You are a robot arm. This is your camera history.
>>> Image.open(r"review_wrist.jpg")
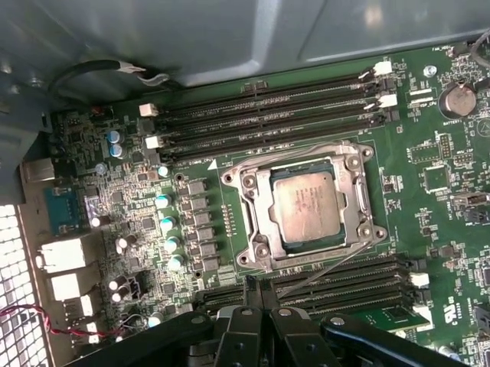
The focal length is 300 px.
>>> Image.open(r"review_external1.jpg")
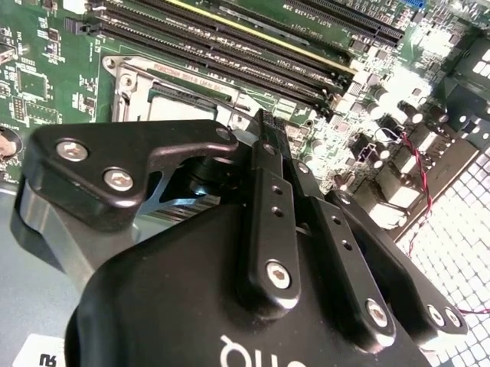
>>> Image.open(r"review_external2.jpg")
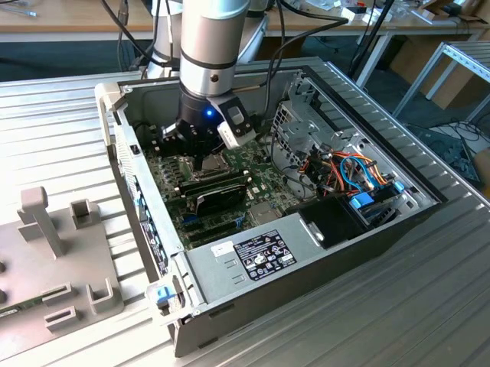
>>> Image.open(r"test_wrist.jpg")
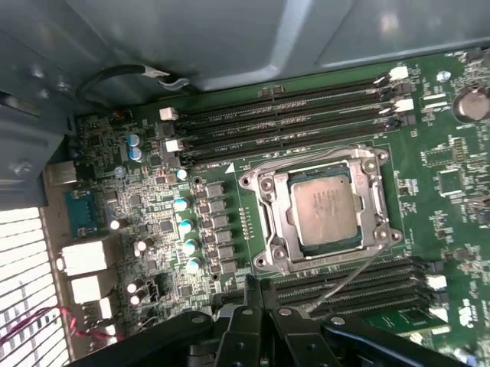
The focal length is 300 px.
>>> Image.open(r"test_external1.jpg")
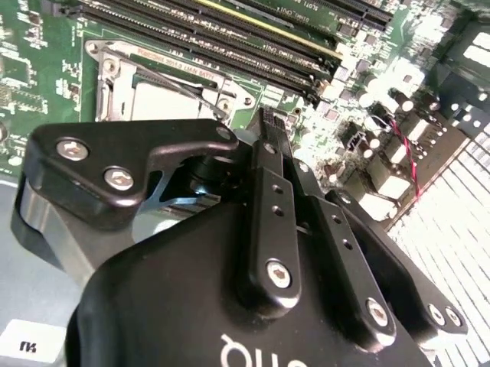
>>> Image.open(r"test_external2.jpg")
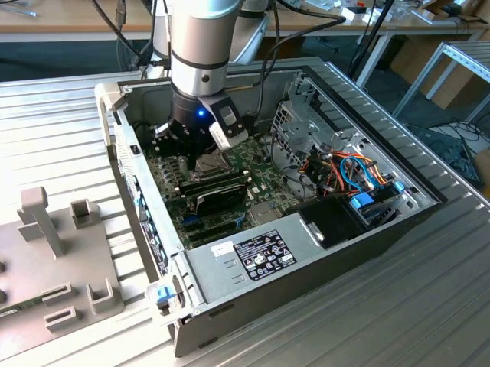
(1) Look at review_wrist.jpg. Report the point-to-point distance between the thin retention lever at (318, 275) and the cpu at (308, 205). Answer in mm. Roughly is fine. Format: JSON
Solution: {"answer_mm": 49}
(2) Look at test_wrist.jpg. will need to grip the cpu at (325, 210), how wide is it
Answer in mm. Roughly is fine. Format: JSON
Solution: {"answer_mm": 42}
